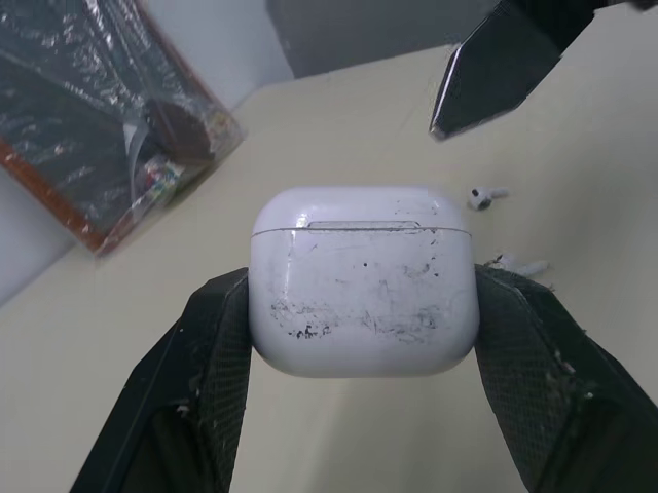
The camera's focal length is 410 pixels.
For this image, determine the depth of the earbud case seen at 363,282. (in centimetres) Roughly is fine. 8 centimetres
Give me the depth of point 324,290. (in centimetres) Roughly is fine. 8 centimetres
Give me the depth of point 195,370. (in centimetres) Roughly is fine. 6 centimetres
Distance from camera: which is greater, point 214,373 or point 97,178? point 97,178
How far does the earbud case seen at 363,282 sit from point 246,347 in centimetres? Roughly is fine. 3 centimetres
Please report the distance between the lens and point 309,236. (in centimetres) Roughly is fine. 9 centimetres
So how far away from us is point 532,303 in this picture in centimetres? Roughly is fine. 7 centimetres
